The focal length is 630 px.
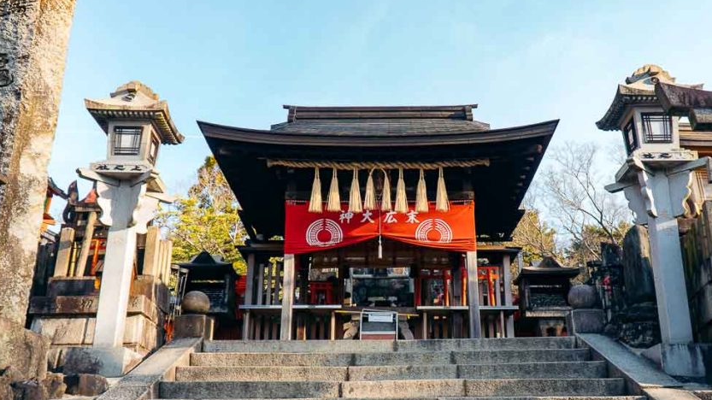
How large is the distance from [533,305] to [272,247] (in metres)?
6.72

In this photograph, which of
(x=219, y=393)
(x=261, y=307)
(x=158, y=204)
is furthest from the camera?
(x=261, y=307)

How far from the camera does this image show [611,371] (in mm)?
7616

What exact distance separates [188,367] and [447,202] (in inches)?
236

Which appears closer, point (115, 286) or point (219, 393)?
point (219, 393)

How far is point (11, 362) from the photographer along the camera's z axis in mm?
7145

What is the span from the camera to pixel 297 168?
12776 millimetres

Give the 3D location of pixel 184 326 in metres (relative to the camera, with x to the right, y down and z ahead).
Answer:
(-2.53, 1.87, 9.46)

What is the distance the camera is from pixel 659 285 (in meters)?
8.57

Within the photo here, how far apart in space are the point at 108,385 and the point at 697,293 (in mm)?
7908

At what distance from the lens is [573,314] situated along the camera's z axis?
9347 millimetres

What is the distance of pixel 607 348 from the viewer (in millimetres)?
8216

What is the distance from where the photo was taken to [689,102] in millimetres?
6894

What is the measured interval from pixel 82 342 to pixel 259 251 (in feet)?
16.1

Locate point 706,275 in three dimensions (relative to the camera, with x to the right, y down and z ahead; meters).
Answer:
(4.51, 0.97, 7.99)

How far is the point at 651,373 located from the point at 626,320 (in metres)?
2.01

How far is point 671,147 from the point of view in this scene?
8962mm

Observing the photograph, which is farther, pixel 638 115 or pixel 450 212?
pixel 450 212

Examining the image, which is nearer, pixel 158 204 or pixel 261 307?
pixel 158 204

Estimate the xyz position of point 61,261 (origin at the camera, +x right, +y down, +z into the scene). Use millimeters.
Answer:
(-4819, 997, 10548)

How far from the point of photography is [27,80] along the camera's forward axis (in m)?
8.30

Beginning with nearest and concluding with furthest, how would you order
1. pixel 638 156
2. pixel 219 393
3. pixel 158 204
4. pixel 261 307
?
pixel 219 393, pixel 638 156, pixel 158 204, pixel 261 307

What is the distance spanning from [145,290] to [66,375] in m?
2.35
